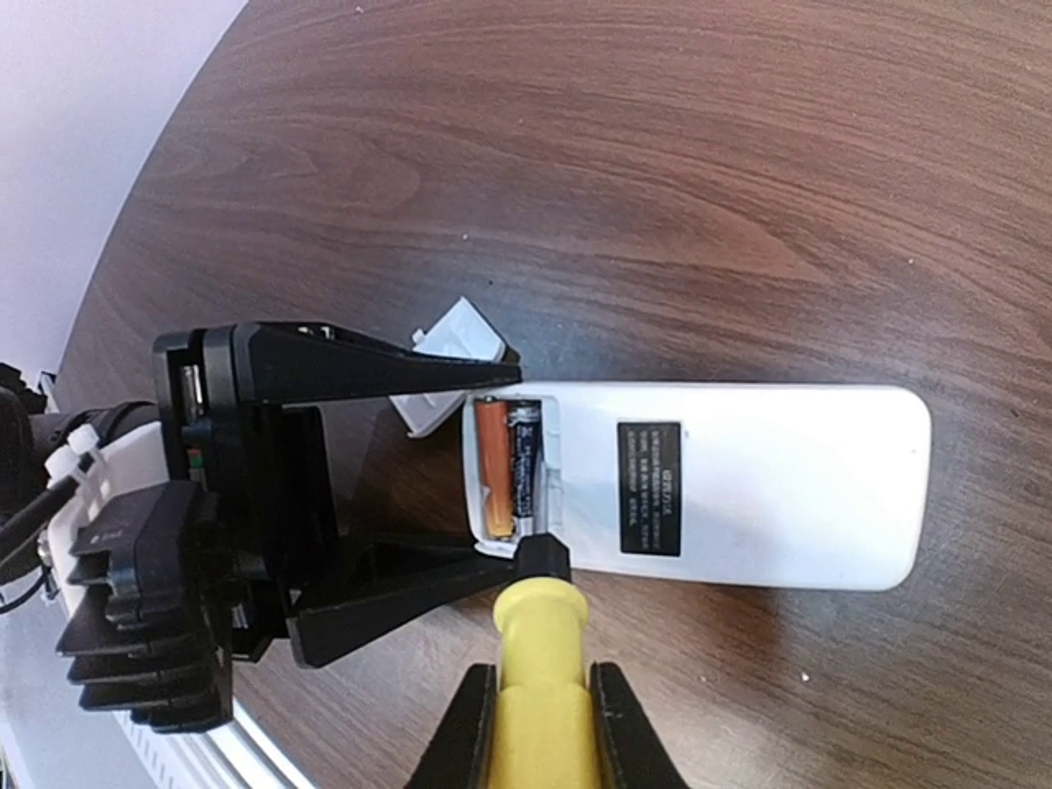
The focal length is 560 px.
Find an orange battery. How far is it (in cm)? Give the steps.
Pixel: (490, 411)
Edge pixels: (490, 400), (502, 536)
Span in pixels = √((502 - 490)² + (536 - 400)²) = 137 px
Actual span ≈ 4.2 cm
Depth = focal length · actual span / span in pixels = 560 · 4.2 / 137 = 17.2 cm
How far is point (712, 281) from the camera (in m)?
0.175
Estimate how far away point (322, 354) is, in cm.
13.6
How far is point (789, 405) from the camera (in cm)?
12.7
